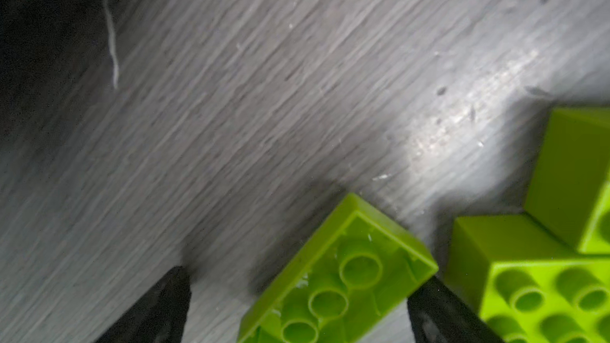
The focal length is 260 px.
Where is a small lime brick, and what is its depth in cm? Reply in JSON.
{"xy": [360, 265], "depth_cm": 8.2}
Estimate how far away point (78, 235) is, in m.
0.093
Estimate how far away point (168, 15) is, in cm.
6.9
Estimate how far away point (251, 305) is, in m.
0.102
